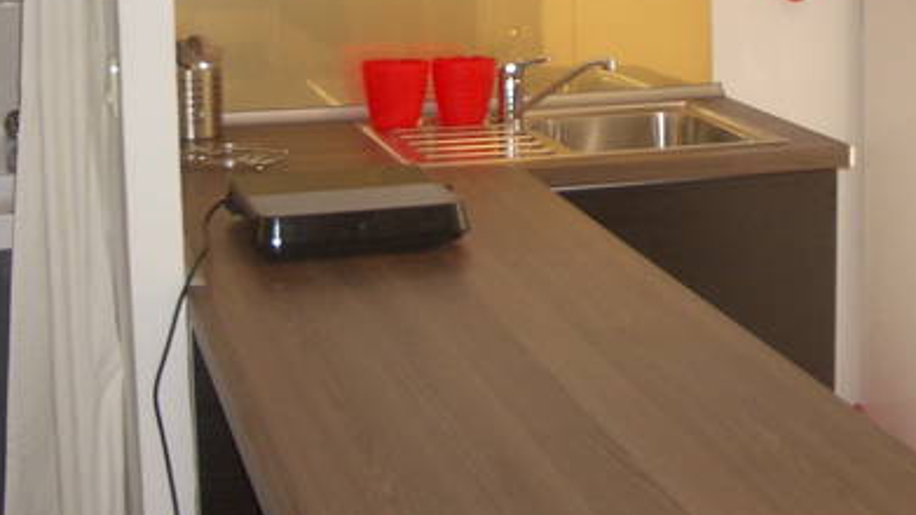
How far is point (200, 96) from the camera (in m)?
3.40
